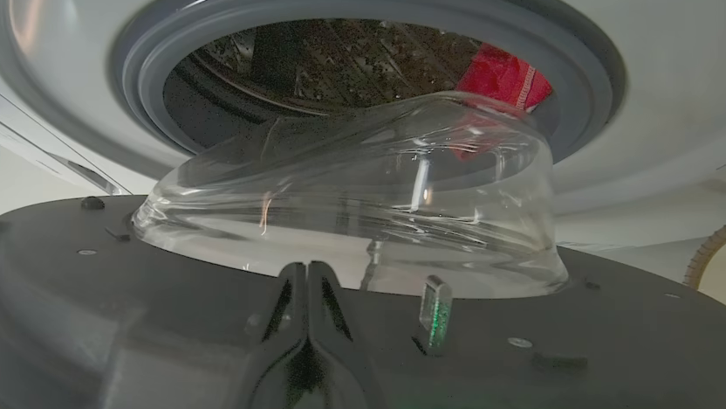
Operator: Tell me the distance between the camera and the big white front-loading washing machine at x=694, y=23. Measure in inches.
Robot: 7.0 inches.
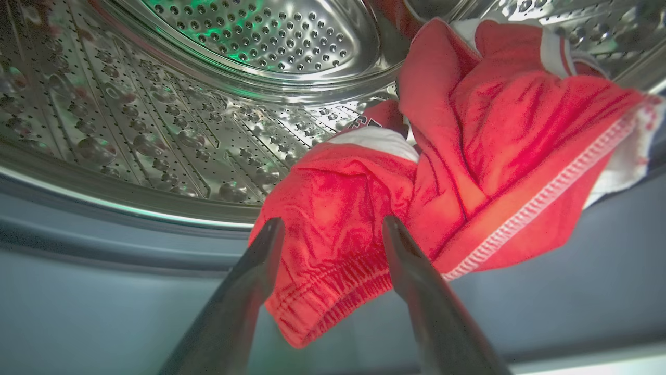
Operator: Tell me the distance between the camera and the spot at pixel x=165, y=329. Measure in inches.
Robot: 4.5 inches.
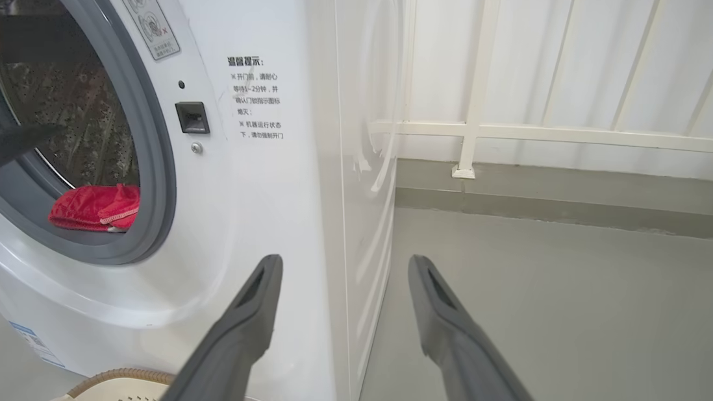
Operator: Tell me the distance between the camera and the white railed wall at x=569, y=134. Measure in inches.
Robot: 37.2 inches.
